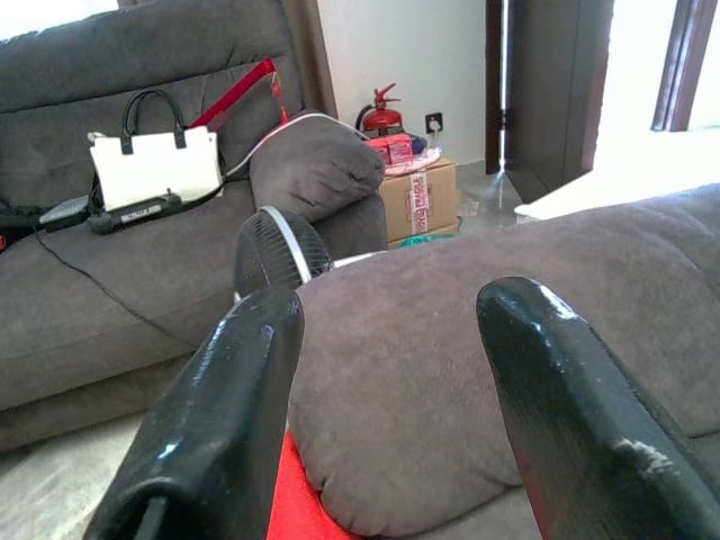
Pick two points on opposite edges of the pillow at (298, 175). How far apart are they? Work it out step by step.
True size ≈ 25.0 cm
Endpoints: (255, 197), (364, 143)
Apparent size = √((364 - 255)² + (197 - 143)²) = 122 px
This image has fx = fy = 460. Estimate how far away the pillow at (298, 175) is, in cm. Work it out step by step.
Depth = focal length · true size / apparent size = 460 · 25.0 / 122 = 94.3 cm
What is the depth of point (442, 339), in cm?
41.2
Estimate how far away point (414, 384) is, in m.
0.392
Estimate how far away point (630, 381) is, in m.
0.064
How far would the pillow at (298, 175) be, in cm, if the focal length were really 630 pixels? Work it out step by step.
Depth = focal length · true size / apparent size = 630 · 25.0 / 122 = 129.1 cm
